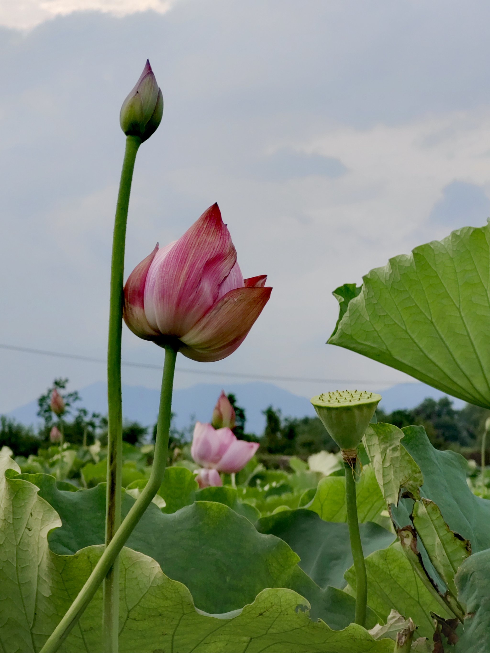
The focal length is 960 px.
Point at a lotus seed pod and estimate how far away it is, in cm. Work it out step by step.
Pixel: (346, 414)
Edges: (318, 415), (374, 413)
Size in pixels = √((374 − 318)² + (415 − 413)²) = 56 px
Actual size ≈ 6.2 cm
Distance from the camera = focal length × actual size ÷ size in pixels = 960 × 6.2 ÷ 56 = 106.3 cm
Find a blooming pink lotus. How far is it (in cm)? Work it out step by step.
Pixel: (195, 294)
Edges: (153, 341), (234, 247)
Size in pixels = √((234 − 153)² + (341 − 247)²) = 124 px
Actual size ≈ 12.4 cm
Distance from the camera = focal length × actual size ÷ size in pixels = 960 × 12.4 ÷ 124 = 96.0 cm
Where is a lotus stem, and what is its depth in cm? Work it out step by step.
Pixel: (355, 535)
Edges: (348, 449), (364, 627)
Size in pixels = √((364 − 348)² + (627 − 449)²) = 179 px
Actual size ≈ 19.9 cm
Distance from the camera = focal length × actual size ÷ size in pixels = 960 × 19.9 ÷ 179 = 106.7 cm
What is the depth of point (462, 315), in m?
1.358
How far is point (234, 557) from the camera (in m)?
1.183
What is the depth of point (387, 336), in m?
1.368
